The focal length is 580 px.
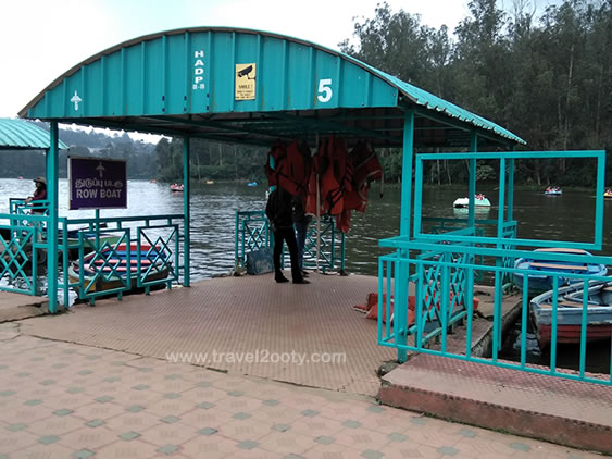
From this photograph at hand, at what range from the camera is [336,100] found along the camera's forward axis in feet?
18.7

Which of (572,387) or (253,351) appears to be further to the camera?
(253,351)

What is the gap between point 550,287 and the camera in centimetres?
1163

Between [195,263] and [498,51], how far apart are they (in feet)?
212

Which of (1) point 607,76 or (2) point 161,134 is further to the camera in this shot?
(1) point 607,76

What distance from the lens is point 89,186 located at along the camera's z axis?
25.6 ft

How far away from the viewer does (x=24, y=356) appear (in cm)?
566

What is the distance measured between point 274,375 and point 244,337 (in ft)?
4.38

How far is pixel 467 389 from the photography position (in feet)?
14.2

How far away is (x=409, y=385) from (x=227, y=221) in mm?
31062

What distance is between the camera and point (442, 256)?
222 inches

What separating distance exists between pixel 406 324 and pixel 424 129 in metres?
4.12

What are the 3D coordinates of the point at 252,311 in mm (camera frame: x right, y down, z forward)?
(-702, 1082, 7699)

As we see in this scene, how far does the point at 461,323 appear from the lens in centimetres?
676

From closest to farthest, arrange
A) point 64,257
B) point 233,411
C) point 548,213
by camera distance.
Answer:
point 233,411 < point 64,257 < point 548,213

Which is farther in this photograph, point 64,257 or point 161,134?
point 161,134

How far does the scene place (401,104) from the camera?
551 cm

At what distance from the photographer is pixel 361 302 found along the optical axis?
325 inches

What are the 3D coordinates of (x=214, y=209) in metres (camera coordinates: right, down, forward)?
(-7.03, -1.55, 44.98)

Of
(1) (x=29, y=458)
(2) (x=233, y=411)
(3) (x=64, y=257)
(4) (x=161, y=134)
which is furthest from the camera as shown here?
(4) (x=161, y=134)

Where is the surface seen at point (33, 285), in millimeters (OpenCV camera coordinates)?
(-3635, 746, 7807)

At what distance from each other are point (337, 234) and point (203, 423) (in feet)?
77.2

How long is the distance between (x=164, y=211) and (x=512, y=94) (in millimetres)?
47925
